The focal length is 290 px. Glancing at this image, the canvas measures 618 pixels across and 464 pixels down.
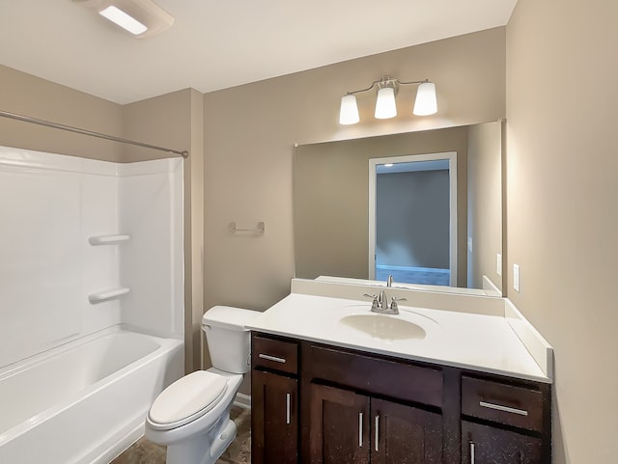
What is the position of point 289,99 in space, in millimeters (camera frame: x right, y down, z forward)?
(-136, -906, 1967)

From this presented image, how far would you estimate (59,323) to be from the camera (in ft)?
6.69

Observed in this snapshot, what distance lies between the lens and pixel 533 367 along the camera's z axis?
104 cm

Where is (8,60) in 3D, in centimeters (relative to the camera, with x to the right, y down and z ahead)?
(-186, -106, 178)

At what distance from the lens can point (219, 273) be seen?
2.23 metres

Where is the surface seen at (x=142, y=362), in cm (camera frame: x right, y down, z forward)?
(-110, 86, 190)

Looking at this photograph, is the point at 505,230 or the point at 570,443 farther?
the point at 505,230

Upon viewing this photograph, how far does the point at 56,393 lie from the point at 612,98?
3.06 metres

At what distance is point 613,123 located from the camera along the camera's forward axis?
648mm

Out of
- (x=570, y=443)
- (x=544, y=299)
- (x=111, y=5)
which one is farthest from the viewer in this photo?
(x=111, y=5)

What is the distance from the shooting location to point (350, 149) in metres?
1.81

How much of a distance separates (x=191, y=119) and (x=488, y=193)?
6.73 feet

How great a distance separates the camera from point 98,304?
2.29m

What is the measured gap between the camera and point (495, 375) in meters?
1.04

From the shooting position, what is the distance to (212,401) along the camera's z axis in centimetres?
155

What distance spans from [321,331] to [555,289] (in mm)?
911

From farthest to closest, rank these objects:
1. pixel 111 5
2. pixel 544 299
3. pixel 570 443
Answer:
1. pixel 111 5
2. pixel 544 299
3. pixel 570 443

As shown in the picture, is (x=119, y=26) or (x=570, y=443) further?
(x=119, y=26)

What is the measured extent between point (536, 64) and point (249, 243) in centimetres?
181

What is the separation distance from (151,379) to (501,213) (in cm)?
237

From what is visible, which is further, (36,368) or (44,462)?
(36,368)

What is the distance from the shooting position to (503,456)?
3.35 ft

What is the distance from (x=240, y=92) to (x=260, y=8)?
0.81m
